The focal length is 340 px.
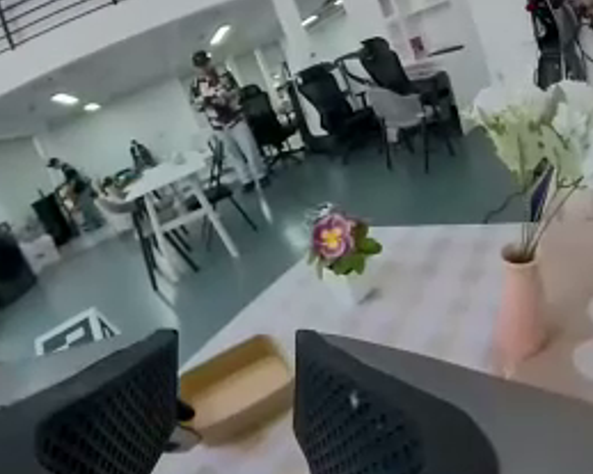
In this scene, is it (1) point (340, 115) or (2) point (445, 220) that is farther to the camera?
(1) point (340, 115)

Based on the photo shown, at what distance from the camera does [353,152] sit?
3975 mm

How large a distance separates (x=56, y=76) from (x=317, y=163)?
3.723 meters

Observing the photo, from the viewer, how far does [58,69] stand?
10.960ft

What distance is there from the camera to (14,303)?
10.203 ft

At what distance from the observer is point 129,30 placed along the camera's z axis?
11.402 ft

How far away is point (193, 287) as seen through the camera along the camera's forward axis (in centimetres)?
237.7

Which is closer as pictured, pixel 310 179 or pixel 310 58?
pixel 310 179

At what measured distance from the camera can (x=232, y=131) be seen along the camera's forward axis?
346.5 centimetres

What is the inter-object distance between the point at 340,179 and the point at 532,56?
2.124 meters

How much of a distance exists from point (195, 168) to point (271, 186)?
5.427 ft

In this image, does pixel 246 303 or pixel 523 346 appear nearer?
pixel 523 346

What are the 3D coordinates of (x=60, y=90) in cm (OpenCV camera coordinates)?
(-364.5, -219.5, 422.5)

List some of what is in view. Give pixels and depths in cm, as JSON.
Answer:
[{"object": "container", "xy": [241, 388], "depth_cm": 49.4}]

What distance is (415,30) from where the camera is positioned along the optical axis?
344.2cm

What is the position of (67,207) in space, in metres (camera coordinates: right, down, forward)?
(-4.873, -0.481, 6.379)

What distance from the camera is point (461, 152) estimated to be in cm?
286.9

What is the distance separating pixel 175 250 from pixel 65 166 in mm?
5484
